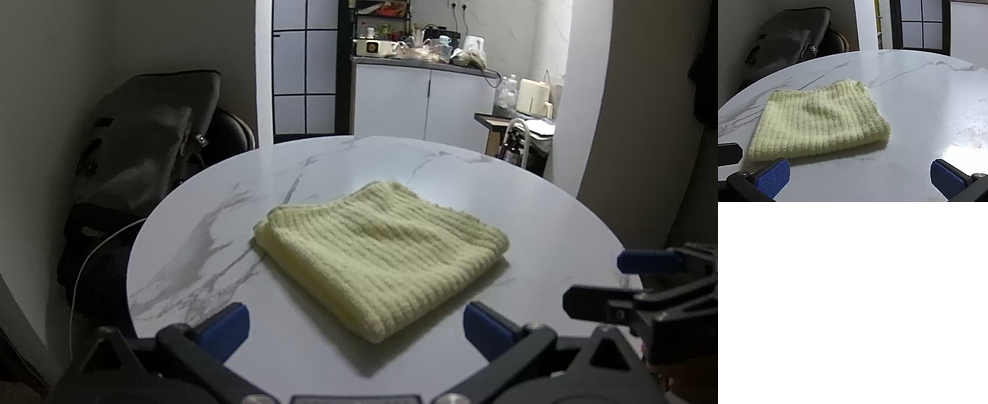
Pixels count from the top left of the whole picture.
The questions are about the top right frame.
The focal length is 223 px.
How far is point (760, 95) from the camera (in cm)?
42.3
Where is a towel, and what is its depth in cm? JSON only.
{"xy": [819, 120], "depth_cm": 29.5}
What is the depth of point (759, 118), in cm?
34.1
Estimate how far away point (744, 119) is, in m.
0.342
